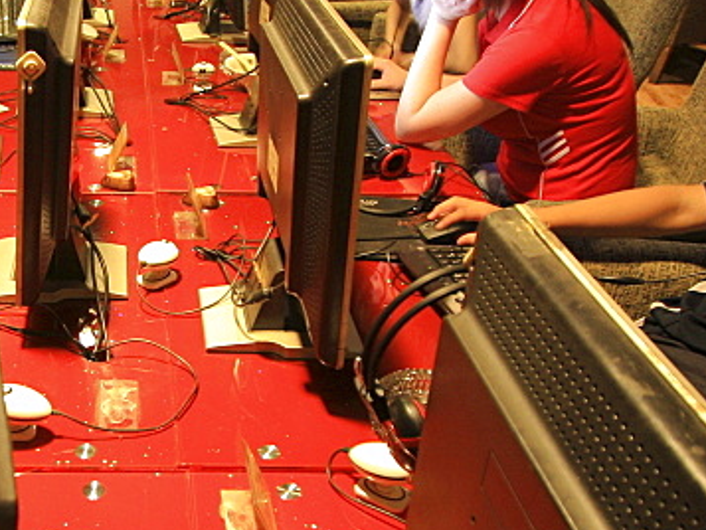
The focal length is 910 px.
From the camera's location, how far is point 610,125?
2.12 meters

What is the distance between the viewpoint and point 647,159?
2.59 metres

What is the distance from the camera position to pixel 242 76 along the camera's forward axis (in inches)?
99.8

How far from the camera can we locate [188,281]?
5.22 ft

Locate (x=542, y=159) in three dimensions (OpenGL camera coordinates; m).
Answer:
(0.40, 0.22, -2.21)

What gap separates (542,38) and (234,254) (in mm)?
789

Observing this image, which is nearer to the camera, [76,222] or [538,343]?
[538,343]

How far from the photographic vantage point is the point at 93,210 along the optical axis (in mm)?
1770

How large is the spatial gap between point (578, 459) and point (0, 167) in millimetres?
1613

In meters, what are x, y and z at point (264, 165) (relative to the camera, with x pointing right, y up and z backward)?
(-0.16, 0.17, -1.64)

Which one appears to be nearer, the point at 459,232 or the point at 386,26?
the point at 459,232

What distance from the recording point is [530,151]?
7.42 feet

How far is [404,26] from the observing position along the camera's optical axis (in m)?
3.29

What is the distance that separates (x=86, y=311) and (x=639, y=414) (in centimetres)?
107

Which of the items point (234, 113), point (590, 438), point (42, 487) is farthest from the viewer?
point (234, 113)

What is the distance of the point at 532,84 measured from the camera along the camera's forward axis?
6.71 ft

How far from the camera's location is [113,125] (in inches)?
85.9

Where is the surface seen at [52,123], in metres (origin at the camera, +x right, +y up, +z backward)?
(-0.41, 0.20, -1.22)

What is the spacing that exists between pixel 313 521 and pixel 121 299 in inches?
23.2

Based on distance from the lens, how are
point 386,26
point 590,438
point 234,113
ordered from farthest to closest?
point 386,26 > point 234,113 > point 590,438

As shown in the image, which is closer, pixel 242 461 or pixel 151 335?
pixel 242 461

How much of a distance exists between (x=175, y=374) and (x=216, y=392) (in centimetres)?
7

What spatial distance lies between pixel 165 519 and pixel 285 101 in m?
0.61
